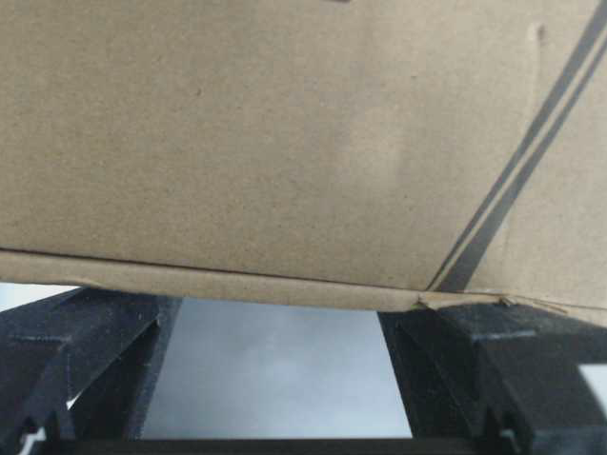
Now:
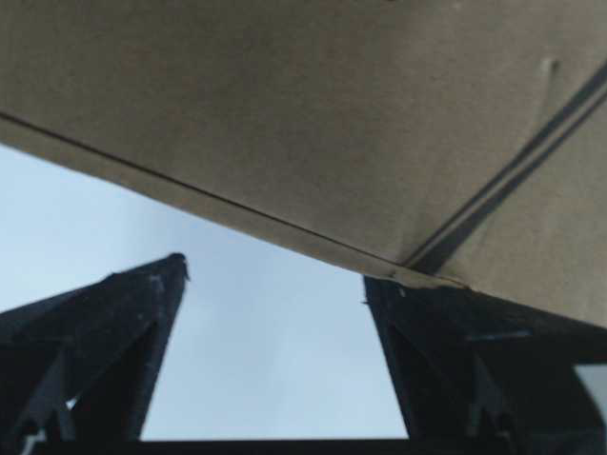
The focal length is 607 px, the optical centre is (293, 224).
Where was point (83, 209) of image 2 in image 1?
out of view
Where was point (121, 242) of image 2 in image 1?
out of view
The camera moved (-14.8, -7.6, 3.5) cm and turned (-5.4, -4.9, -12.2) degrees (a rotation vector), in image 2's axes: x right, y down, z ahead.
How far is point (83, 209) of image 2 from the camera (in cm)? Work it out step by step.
In image 1: out of view, so can't triangulate
Estimated depth ≈ 22.3 cm
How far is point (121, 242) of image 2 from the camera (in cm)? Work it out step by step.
In image 1: out of view, so can't triangulate
Estimated depth ≈ 22.8 cm
